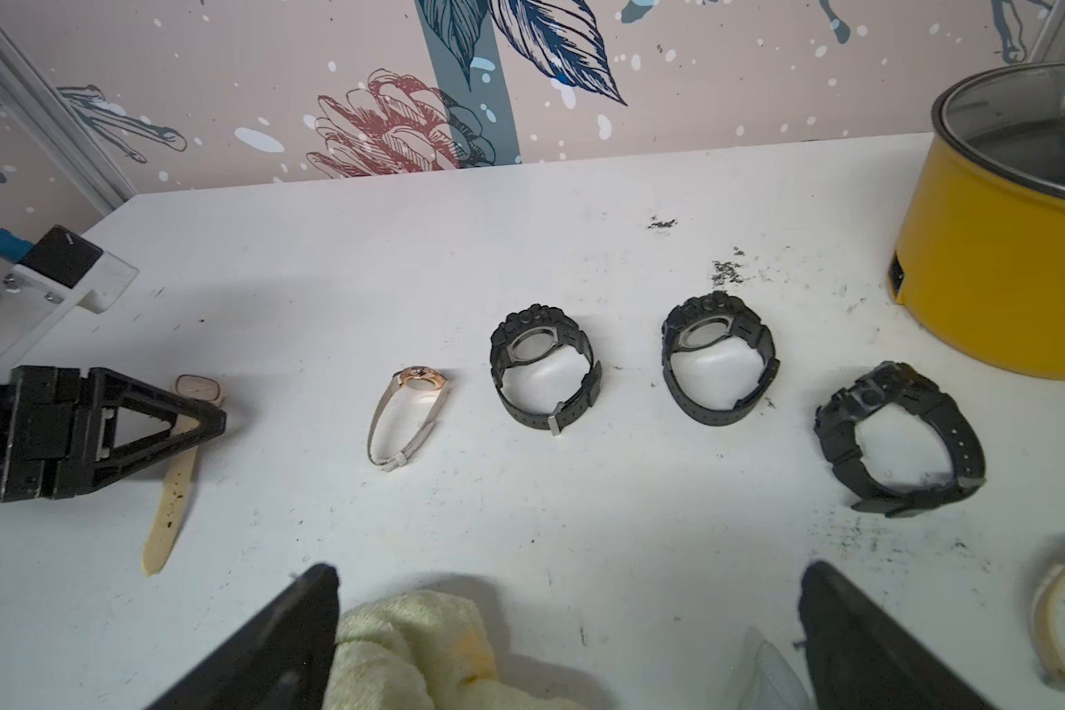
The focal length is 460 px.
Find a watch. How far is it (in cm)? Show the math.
Pixel: (891, 383)
Edges: (838, 479), (958, 410)
Size in the image = sqrt((958 - 838)^2 + (479 - 410)^2) = 138 px
True size: about 7.7 cm
Depth = focal length * true size / size in the image = 460 * 7.7 / 138 = 25.7 cm
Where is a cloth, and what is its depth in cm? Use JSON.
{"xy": [415, 686], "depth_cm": 17.3}
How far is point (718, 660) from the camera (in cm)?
21.7
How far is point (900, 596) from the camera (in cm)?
22.4
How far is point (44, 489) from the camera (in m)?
0.242
